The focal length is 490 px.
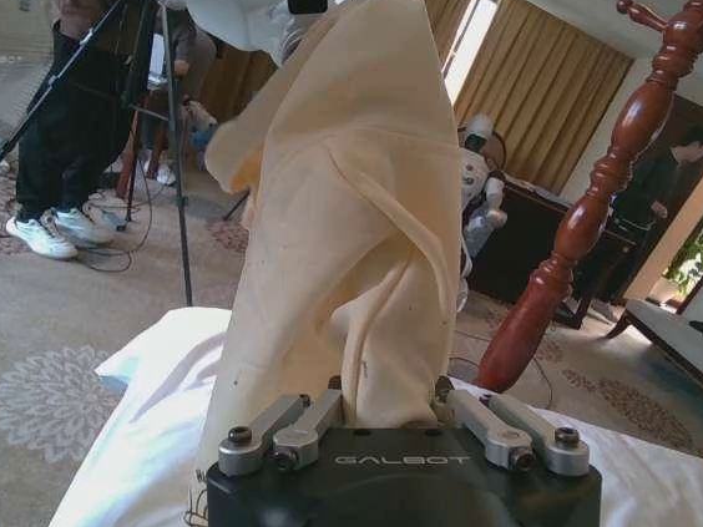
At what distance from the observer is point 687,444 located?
2.633 metres

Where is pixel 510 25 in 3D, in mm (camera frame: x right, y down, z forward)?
(1554, -2328, 4750)

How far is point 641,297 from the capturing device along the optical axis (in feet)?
16.302

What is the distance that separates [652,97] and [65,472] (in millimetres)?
1486

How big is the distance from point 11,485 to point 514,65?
5.126m

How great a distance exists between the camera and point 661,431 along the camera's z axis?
8.701ft

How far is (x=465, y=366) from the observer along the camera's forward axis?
242.4 centimetres

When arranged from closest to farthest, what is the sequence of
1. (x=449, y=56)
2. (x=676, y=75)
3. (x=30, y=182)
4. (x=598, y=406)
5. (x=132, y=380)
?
(x=132, y=380) → (x=676, y=75) → (x=30, y=182) → (x=598, y=406) → (x=449, y=56)

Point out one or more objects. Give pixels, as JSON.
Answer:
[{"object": "tripod", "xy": [175, 158]}]

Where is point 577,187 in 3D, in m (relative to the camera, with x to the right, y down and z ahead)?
(2.340, -0.787, 4.993)

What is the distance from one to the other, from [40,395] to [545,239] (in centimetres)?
309.6

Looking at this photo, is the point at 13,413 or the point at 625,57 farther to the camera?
the point at 625,57

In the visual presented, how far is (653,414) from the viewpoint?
2.828 meters

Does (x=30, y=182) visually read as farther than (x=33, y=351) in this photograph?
Yes

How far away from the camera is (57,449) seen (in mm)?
1170

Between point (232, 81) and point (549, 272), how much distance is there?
4.028 m

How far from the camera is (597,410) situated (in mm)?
2590

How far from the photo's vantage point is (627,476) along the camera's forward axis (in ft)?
2.701
